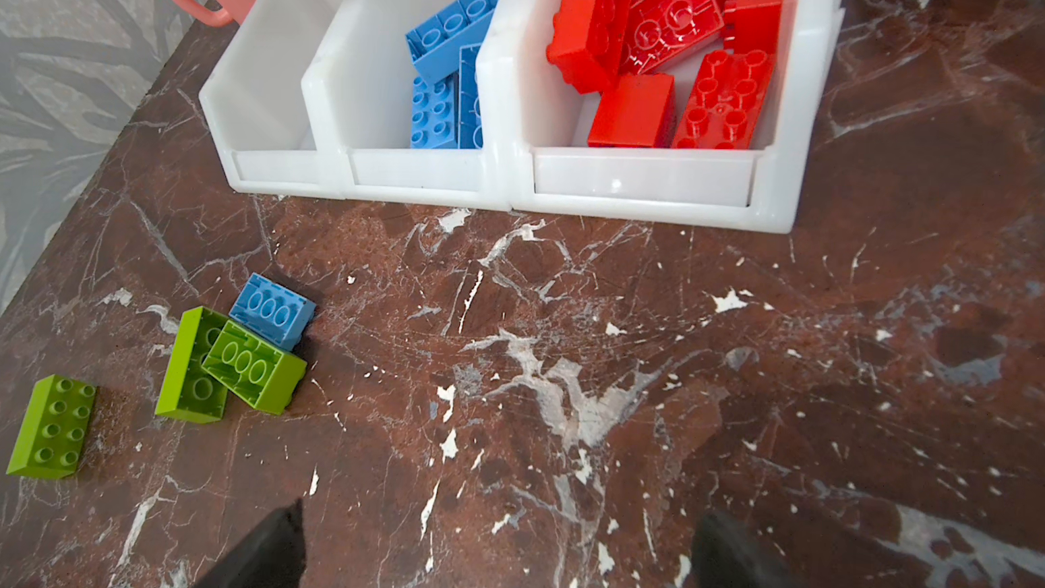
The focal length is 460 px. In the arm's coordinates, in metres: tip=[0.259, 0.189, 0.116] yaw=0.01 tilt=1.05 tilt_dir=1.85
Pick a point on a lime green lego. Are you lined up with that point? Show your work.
Lime green lego: pixel (46, 448)
Where the gripper would land if it went straight down: (601, 538)
Error right in the image ≈ -0.380 m
Error up in the image ≈ 0.057 m
Image right, in the arm's axes = (cos(yaw), sin(yaw)) = (cos(0.01), sin(0.01)) = (1.000, 0.010)
Image up, in the arm's axes = (-sin(yaw), cos(yaw)) = (-0.010, 1.000)
Move = error right * image right + error up * image up = -0.380 * (1.000, 0.010) + 0.057 * (-0.010, 1.000) = (-0.381, 0.053) m
Goal = tip + move = (0.259, 0.189) + (-0.381, 0.053) = (-0.122, 0.242) m
Distance to move = sqrt((-0.381)^2 + 0.053^2) = 0.385 m
Lined up (within 0.02 m)? 0.385 >= 0.02, so no
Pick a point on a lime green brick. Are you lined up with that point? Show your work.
Lime green brick: pixel (190, 400)
Where the gripper would land if it went straight down: (601, 538)
Error right in the image ≈ -0.240 m
Error up in the image ≈ 0.072 m
Image right, in the arm's axes = (cos(yaw), sin(yaw)) = (cos(0.01), sin(0.01)) = (1.000, 0.010)
Image up, in the arm's axes = (-sin(yaw), cos(yaw)) = (-0.010, 1.000)
Move = error right * image right + error up * image up = -0.240 * (1.000, 0.010) + 0.072 * (-0.010, 1.000) = (-0.241, 0.070) m
Goal = tip + move = (0.259, 0.189) + (-0.241, 0.070) = (0.018, 0.259) m
Distance to move = sqrt((-0.241)^2 + 0.070^2) = 0.251 m
Lined up (within 0.02 m)? 0.251 >= 0.02, so no
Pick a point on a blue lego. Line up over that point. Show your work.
Blue lego: pixel (272, 310)
Where the gripper would land if it went straight down: (601, 538)
Error right in the image ≈ -0.203 m
Error up in the image ≈ 0.128 m
Image right, in the arm's axes = (cos(yaw), sin(yaw)) = (cos(0.01), sin(0.01)) = (1.000, 0.010)
Image up, in the arm's axes = (-sin(yaw), cos(yaw)) = (-0.010, 1.000)
Move = error right * image right + error up * image up = -0.203 * (1.000, 0.010) + 0.128 * (-0.010, 1.000) = (-0.204, 0.126) m
Goal = tip + move = (0.259, 0.189) + (-0.204, 0.126) = (0.055, 0.315) m
Distance to move = sqrt((-0.204)^2 + 0.126^2) = 0.240 m
Already lined up (within 0.02 m)? 0.240 >= 0.02, so no
